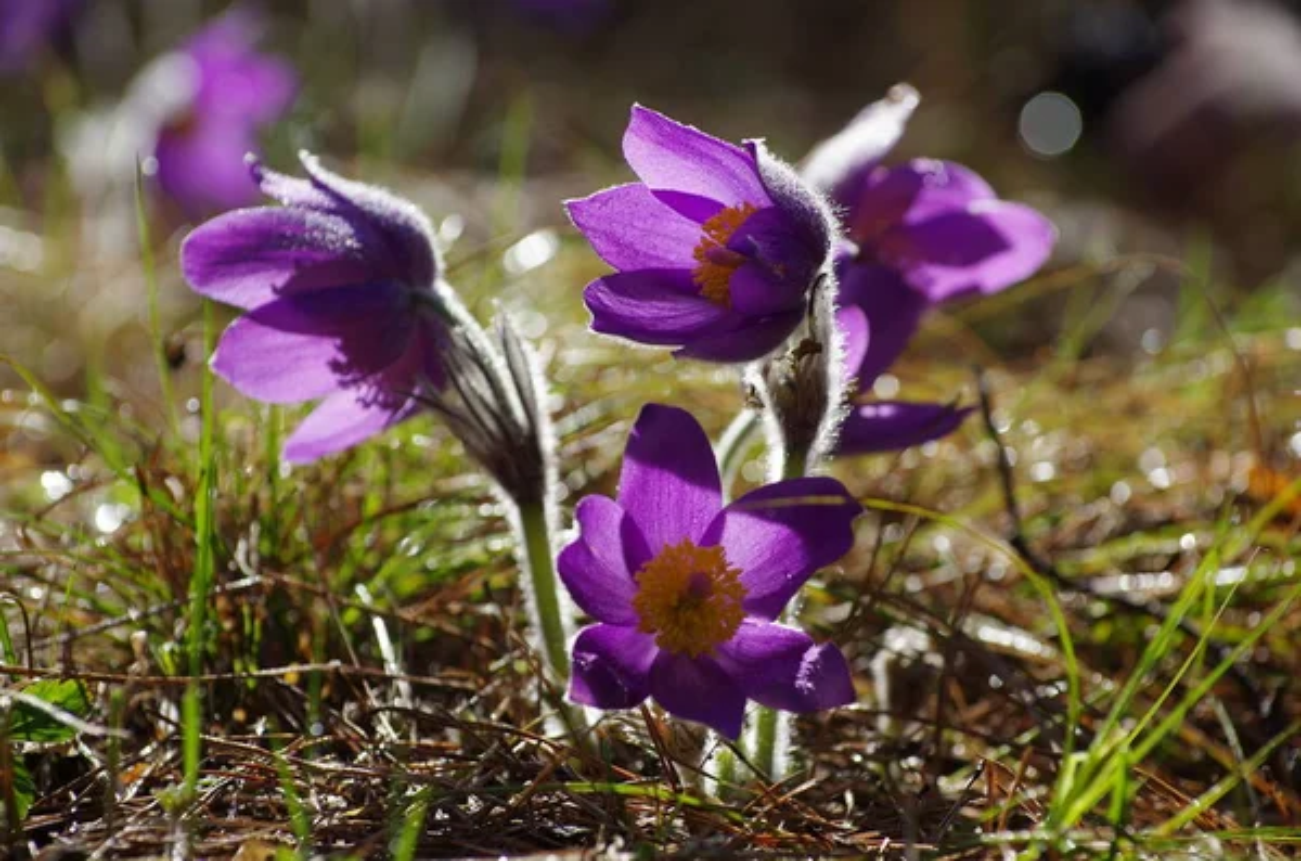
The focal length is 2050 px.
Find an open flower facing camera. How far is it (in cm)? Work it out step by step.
Position in the image: (703, 582)
Edge pixels: (642, 408), (738, 734)
Size in the image = sqrt((738 - 642)**2 + (734 - 408)**2) = 340 px
Physical size ~ 5.9 cm
Distance = focal length * physical size / size in the image = 2050 * 5.9 / 340 = 35.6 cm
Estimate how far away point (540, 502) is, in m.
0.389
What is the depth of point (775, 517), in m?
0.359
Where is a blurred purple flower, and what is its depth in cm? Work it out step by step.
Position in the image: (911, 259)
Edge pixels: (903, 445), (916, 94)
Size in the image = sqrt((916 - 903)**2 + (445 - 94)**2) = 351 px
Physical size ~ 7.3 cm
Distance = focal length * physical size / size in the image = 2050 * 7.3 / 351 = 42.6 cm
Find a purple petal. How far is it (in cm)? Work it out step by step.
Position in the image: (315, 343)
Edge pixels: (213, 369), (413, 317)
Size in the image = sqrt((413 - 213)**2 + (369 - 317)**2) = 207 px
Physical size ~ 3.9 cm
Distance = focal length * physical size / size in the image = 2050 * 3.9 / 207 = 38.6 cm
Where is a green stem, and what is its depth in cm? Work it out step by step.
Position in the image: (202, 580)
Edge pixels: (189, 801), (211, 306)
Size in the image = sqrt((211 - 189)**2 + (801 - 306)**2) = 495 px
Physical size ~ 9.1 cm
Distance = focal length * physical size / size in the image = 2050 * 9.1 / 495 = 37.7 cm
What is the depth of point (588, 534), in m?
0.357
